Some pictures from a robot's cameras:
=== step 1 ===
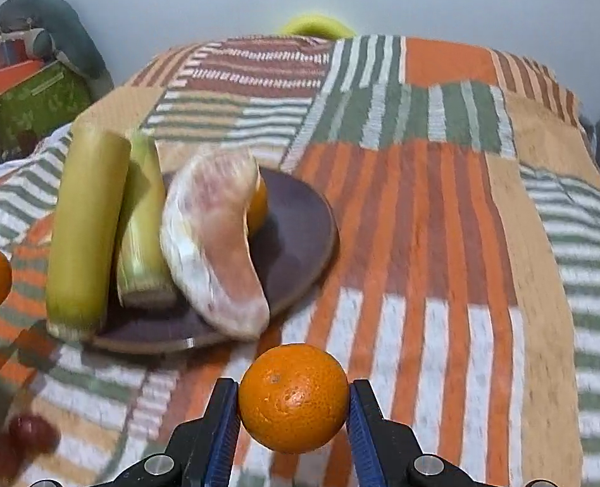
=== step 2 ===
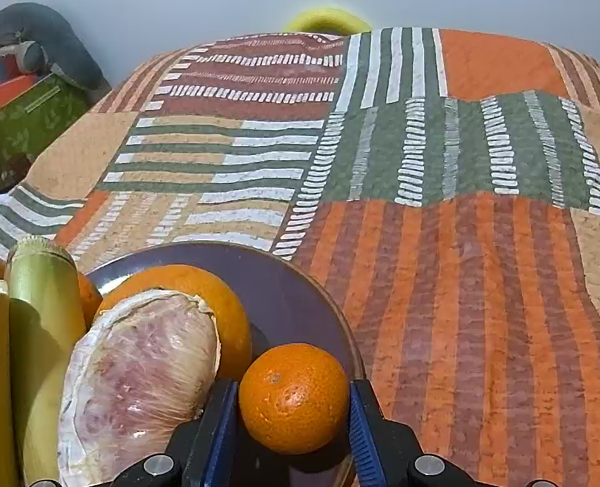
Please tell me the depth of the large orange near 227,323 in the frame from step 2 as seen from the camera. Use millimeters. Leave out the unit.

138

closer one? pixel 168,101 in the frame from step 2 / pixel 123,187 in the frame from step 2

pixel 123,187 in the frame from step 2

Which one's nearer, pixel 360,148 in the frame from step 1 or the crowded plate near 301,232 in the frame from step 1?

crowded plate near 301,232 in the frame from step 1

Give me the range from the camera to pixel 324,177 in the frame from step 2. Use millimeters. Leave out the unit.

277

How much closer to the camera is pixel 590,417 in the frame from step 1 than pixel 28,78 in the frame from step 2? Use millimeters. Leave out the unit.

984

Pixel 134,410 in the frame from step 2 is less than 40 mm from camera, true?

No.

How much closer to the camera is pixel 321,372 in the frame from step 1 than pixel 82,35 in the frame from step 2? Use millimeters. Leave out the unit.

1093

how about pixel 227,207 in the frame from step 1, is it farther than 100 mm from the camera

Yes.

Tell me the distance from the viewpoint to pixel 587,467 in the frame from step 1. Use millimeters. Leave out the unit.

124

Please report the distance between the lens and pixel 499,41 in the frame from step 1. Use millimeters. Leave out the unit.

1015

